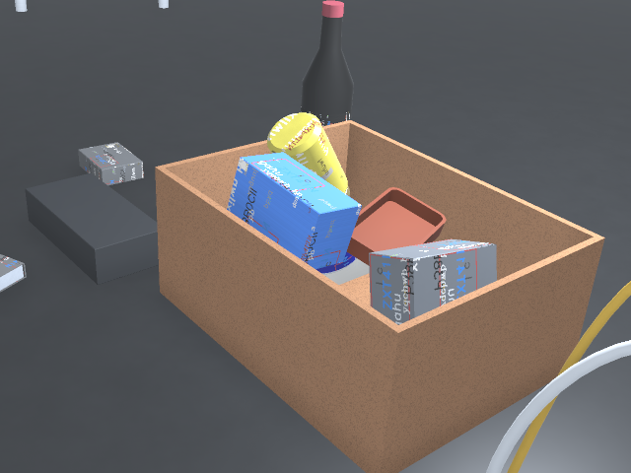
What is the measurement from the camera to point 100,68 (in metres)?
1.806

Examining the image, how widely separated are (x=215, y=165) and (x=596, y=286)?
1.742 feet

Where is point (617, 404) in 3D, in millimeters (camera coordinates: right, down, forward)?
(324, 180, 888)

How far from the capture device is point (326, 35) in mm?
1164

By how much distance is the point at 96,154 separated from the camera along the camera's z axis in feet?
4.336

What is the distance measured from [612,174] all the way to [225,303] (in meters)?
0.841

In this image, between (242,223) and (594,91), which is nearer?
(242,223)

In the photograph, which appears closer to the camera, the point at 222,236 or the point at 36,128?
the point at 222,236

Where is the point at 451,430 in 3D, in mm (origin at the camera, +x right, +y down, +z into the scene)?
(133, 190, 812)

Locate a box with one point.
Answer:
(428, 276)

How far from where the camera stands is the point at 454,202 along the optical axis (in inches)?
39.44

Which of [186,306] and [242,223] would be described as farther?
[186,306]

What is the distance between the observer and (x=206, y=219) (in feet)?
2.912

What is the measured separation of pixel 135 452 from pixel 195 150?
29.27 inches

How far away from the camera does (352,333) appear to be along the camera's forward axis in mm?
735

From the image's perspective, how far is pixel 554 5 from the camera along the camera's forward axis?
8.684 feet

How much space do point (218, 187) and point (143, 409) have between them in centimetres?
29.8

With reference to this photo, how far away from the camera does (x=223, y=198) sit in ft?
3.361
